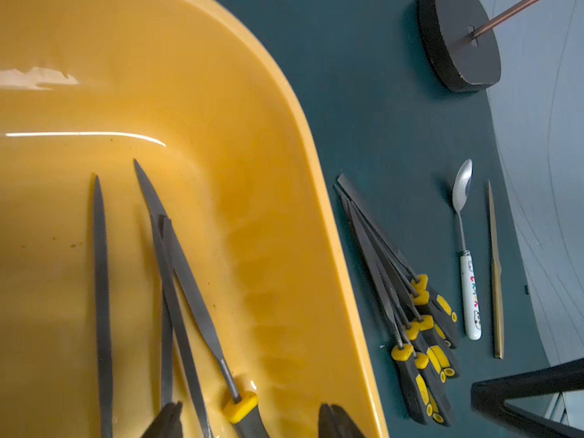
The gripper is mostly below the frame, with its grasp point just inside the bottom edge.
gripper cam: up or down to line up with the storage box at x=316, y=191? -> up
Do we move right or left to line up with the storage box at x=316, y=191? -> right
Give me the in-plane correction for aiming the gripper at the spoon at x=462, y=187. -> 8.8 inches right, 0.2 inches up
Exercise: find the lateral displacement from the fingertips to the slim gold stick at x=494, y=282. -> 11.5 inches right
How far the fingers are from the boxed files at x=198, y=314? -> 2.2 inches
how far ahead of the gripper tips is the spoon at x=462, y=187 along its axis -> 10.0 inches
How far must I push the gripper forward so the fingertips line up with the storage box at x=316, y=191? -> 1.5 inches
remaining end effector advance to the slim gold stick at x=494, y=282? -> 9.7 inches
